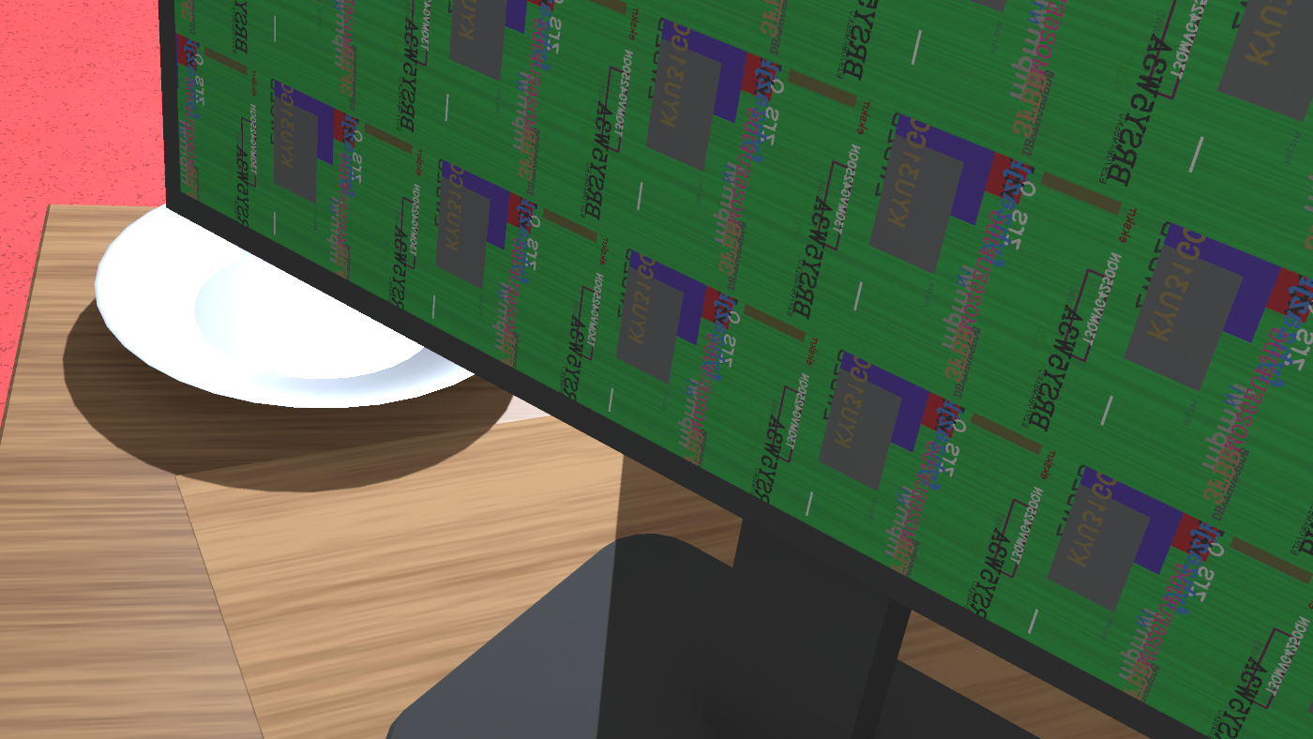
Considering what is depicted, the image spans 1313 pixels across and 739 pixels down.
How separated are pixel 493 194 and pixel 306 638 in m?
0.193

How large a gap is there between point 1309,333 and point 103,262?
556 millimetres

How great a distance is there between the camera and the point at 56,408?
716 millimetres

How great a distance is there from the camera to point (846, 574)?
20.50 inches

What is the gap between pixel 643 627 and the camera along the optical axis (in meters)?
0.638

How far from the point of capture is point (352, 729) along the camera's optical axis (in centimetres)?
59.1

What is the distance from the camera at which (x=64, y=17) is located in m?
2.410

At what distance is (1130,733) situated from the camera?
25.19 inches

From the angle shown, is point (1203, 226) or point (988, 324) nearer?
point (1203, 226)

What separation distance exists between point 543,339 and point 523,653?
0.430 feet

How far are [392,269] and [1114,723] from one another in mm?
320

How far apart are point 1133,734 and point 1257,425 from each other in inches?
10.01

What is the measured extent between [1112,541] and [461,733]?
24.1 centimetres

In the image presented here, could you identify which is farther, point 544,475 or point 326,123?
point 544,475

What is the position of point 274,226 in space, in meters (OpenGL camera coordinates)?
(-0.138, 0.052, -0.610)

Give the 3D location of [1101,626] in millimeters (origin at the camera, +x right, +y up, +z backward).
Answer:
(124, -72, -472)

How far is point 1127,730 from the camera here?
641 millimetres

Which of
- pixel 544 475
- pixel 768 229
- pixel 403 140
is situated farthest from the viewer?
pixel 544 475

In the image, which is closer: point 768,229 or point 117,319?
point 768,229

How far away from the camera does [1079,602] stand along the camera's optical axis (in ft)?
1.552

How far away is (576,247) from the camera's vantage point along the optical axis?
0.528 m

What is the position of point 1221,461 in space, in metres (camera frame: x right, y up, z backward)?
(0.144, -0.023, -0.430)

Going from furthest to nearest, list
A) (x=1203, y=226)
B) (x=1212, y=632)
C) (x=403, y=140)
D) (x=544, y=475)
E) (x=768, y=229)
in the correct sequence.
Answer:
(x=544, y=475) → (x=403, y=140) → (x=768, y=229) → (x=1212, y=632) → (x=1203, y=226)
